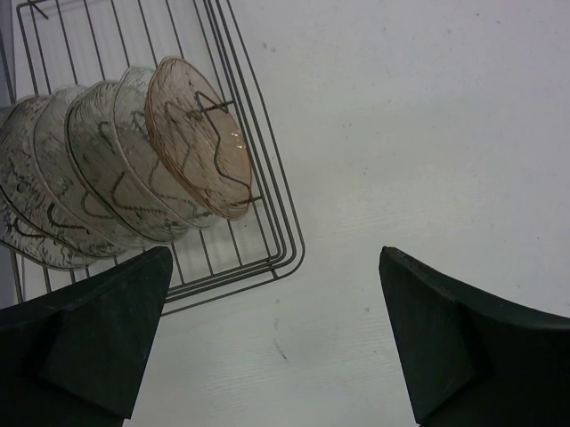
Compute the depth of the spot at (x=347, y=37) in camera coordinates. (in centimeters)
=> 40.2
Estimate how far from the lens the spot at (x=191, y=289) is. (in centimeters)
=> 35.7
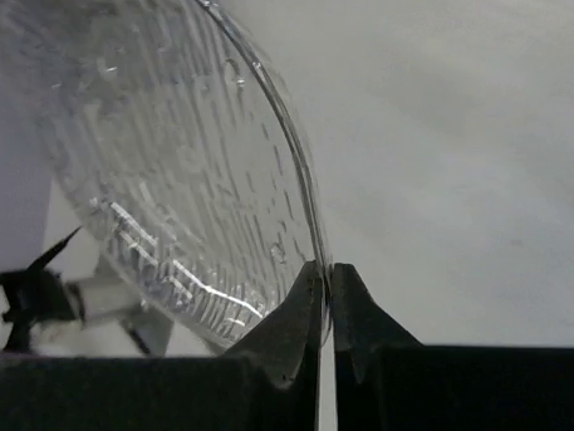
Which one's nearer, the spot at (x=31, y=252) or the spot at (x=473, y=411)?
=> spot at (x=473, y=411)
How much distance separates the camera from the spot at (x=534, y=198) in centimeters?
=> 28.8
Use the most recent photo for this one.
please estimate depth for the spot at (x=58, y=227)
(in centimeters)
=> 81.5
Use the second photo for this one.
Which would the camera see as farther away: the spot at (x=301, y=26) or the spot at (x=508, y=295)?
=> spot at (x=301, y=26)
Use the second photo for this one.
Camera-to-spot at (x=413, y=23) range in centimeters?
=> 33.2
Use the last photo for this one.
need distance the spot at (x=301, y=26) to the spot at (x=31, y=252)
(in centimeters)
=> 71.3
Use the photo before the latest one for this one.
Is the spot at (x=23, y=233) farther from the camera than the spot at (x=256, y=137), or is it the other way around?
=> spot at (x=256, y=137)
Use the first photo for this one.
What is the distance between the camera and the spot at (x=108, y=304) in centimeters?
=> 9.9
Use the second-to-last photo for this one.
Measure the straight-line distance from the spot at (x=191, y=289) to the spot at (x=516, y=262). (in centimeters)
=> 33.6
